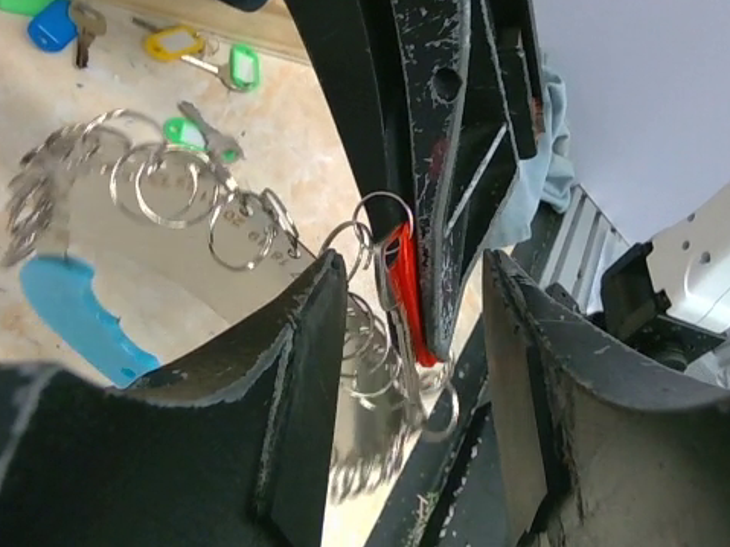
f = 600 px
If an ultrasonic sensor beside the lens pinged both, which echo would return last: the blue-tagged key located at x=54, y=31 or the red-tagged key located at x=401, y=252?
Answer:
the blue-tagged key
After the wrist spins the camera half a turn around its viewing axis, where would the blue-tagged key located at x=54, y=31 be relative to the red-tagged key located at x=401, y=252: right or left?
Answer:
right
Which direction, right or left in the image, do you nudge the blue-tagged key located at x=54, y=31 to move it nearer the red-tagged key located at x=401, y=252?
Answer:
right
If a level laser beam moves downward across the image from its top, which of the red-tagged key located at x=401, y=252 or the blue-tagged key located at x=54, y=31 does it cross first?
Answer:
the blue-tagged key
